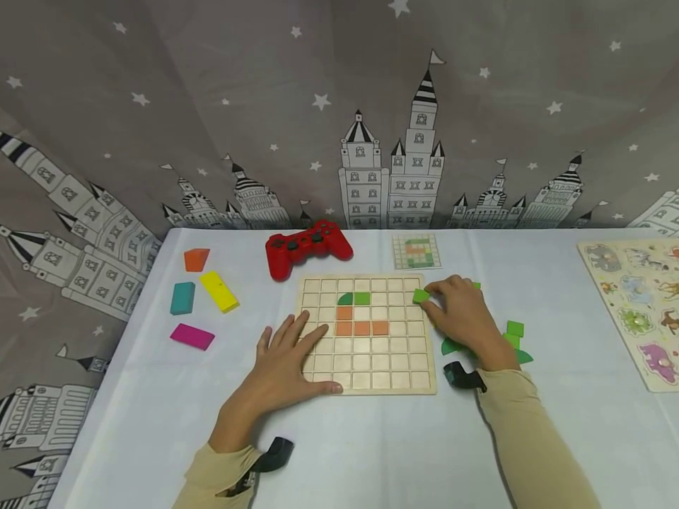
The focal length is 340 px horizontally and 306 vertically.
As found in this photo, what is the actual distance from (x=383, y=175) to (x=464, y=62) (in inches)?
9.80

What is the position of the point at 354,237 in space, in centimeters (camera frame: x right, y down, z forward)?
(3.0, -3.6, 67.3)

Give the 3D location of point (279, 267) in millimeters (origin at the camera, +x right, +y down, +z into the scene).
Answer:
(-103, 25, 609)

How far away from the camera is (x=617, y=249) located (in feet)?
1.98

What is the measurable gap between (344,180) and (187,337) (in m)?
0.40

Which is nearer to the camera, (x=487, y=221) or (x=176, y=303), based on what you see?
(x=176, y=303)

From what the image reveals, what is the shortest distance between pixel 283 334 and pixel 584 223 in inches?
25.73

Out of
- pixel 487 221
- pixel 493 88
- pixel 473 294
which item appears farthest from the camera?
pixel 487 221

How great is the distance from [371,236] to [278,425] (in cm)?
39.1

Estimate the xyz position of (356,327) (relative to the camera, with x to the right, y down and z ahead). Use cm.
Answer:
(2.9, 13.3, 55.7)

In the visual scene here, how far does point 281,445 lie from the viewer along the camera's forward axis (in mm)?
448

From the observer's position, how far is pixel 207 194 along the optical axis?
65.9 cm

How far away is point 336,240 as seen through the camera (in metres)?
0.63

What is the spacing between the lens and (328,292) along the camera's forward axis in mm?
598

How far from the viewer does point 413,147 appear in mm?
569

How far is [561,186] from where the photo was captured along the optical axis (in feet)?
2.00

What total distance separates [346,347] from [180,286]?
1.026ft

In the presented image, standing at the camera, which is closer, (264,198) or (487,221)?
(264,198)

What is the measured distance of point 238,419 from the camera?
0.43m

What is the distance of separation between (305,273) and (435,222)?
12.23 inches

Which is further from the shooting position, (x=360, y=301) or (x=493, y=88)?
(x=360, y=301)

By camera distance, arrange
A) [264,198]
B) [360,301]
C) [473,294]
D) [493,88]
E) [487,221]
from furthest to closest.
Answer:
[487,221], [264,198], [360,301], [473,294], [493,88]

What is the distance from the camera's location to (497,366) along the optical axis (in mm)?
435
